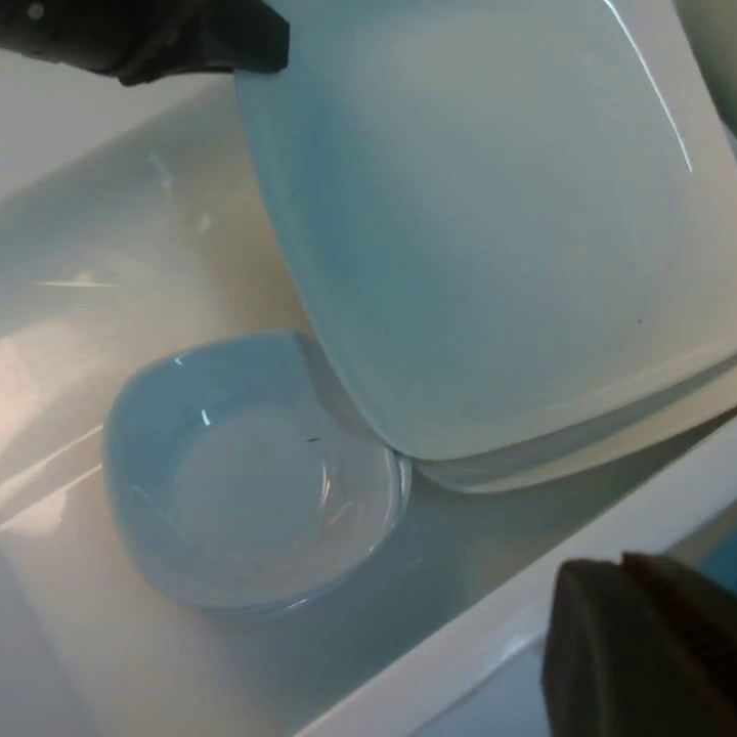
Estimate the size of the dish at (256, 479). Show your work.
Actual span ≈ 13.5 cm
Opposite edges: (153, 365), (330, 588)
Span in pixels = sqrt((330 - 153)^2 + (588 - 365)^2) = 285 px
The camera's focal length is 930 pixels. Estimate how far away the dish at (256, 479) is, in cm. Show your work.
Distance from the camera = focal length * actual span / span in pixels = 930 * 13.5 / 285 = 44.1 cm
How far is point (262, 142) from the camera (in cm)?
46.3
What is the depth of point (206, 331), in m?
0.495
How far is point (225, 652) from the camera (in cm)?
42.8
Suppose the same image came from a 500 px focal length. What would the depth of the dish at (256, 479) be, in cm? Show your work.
Distance from the camera = focal length * actual span / span in pixels = 500 * 13.5 / 285 = 23.7 cm
